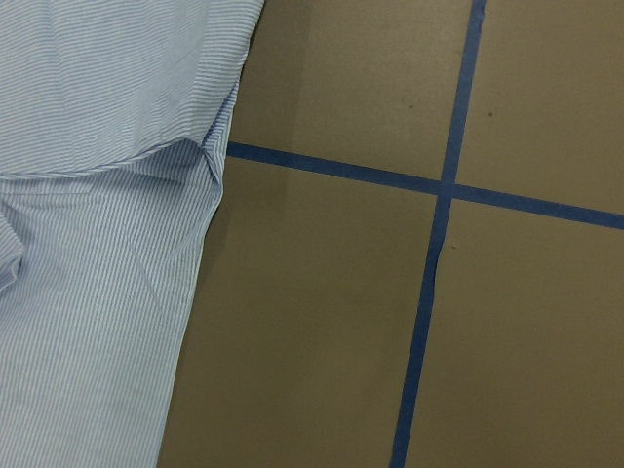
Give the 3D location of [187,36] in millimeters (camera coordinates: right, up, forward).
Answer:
(-79, 123, 283)

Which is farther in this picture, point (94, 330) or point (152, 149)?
point (94, 330)

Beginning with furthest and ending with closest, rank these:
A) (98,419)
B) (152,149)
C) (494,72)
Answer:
(494,72) > (98,419) > (152,149)

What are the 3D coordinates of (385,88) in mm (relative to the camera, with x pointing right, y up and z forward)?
(50, 99, 310)

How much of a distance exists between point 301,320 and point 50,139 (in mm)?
203

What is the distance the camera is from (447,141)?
0.309 meters

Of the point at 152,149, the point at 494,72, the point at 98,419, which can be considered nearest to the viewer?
the point at 152,149

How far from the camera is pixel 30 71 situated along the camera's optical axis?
29.8 cm

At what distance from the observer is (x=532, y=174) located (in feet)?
1.015

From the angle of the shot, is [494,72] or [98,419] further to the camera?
[494,72]

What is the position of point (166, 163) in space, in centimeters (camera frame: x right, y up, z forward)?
(-9.7, 4.6, 29.7)

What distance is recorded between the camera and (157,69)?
0.289m

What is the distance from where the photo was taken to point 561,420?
0.301 metres

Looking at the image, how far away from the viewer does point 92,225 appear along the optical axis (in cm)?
29.6

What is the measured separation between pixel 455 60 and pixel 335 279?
6.80 inches

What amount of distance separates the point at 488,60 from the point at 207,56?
191mm

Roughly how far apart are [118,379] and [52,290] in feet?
0.237

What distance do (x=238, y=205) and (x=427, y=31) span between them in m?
0.178

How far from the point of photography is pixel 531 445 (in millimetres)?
299

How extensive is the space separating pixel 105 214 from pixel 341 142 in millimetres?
164

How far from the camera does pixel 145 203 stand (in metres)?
0.298

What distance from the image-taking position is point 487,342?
303mm

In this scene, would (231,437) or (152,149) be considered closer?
(152,149)
